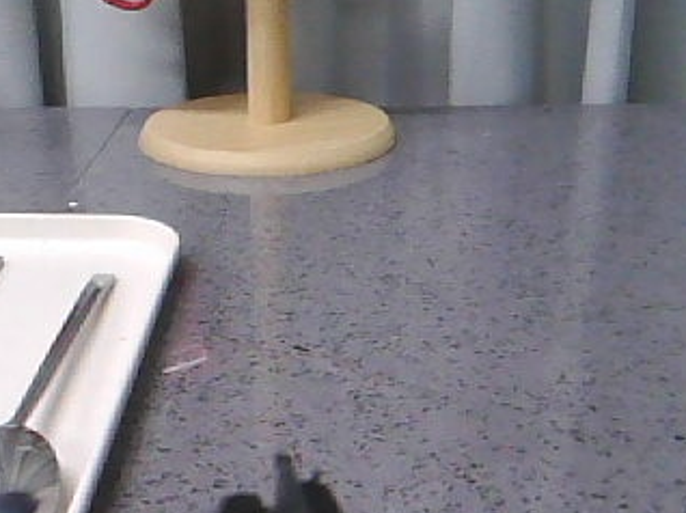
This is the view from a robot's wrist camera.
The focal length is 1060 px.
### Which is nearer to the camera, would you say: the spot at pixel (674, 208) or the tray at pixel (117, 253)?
the tray at pixel (117, 253)

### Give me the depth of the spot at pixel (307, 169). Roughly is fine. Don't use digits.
fifty-six centimetres

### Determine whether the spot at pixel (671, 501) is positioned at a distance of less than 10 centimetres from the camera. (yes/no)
no

